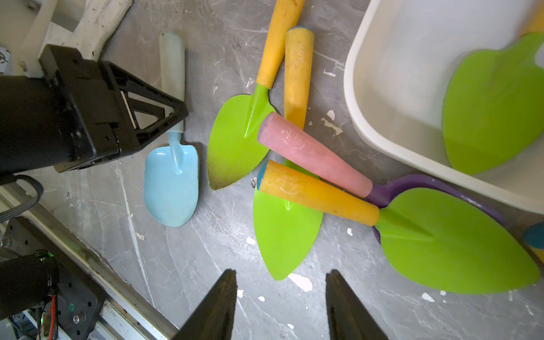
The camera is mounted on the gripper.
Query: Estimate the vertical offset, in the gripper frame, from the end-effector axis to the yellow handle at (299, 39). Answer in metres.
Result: Up by 0.108 metres
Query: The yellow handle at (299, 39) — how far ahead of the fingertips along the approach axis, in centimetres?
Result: Around 13.0 centimetres
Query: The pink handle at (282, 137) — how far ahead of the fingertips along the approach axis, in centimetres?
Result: Around 7.7 centimetres
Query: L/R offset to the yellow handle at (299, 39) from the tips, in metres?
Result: Right by 0.019 metres
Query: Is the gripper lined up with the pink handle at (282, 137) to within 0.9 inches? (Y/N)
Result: N
